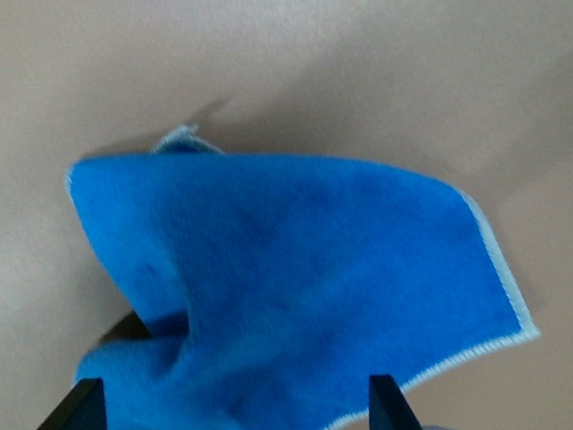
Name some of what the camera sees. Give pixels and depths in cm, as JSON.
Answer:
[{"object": "cloth", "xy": [289, 311], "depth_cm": 21.0}]

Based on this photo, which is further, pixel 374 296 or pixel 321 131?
pixel 374 296

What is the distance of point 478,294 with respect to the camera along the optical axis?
0.229 m

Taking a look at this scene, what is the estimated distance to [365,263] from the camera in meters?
0.215

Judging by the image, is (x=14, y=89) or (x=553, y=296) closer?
(x=14, y=89)

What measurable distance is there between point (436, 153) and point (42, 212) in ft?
0.600

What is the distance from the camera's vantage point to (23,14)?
177 millimetres

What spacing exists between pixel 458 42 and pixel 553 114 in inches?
2.19

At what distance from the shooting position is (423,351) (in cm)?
23.7

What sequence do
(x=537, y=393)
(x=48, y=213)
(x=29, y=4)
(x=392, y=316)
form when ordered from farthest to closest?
1. (x=537, y=393)
2. (x=392, y=316)
3. (x=48, y=213)
4. (x=29, y=4)

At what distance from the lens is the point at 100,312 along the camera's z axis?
22.0 cm

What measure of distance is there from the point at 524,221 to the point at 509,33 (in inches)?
3.43

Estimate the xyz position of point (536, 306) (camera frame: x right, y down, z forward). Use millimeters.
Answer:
(129, 47, 234)

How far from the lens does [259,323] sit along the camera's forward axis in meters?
0.204

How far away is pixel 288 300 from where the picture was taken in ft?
0.681

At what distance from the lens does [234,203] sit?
185 mm

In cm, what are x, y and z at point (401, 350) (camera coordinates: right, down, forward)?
(6.0, 7.1, 23.5)

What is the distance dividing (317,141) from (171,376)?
0.399ft
